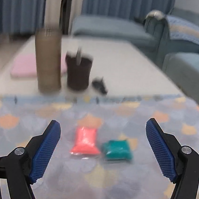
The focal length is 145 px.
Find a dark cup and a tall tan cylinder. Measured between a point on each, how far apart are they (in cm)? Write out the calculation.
Dark cup: pixel (79, 74), depth ~ 39.8 cm
Tall tan cylinder: pixel (48, 61), depth ~ 34.3 cm
Difference in the image plane ~ 7.8 cm
Depth difference = 39.8 - 34.3 = 5.5 cm
Distance = sqrt(difference in the image plane**2 + depth difference**2) = sqrt(7.8**2 + 5.5**2) = 9.5 cm
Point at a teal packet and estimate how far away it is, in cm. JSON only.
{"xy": [118, 150], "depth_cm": 24.5}
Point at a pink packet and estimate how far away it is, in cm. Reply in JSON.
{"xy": [84, 141], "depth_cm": 25.6}
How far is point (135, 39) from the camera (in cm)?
113.7
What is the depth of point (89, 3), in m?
1.839
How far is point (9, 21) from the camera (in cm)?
163.7
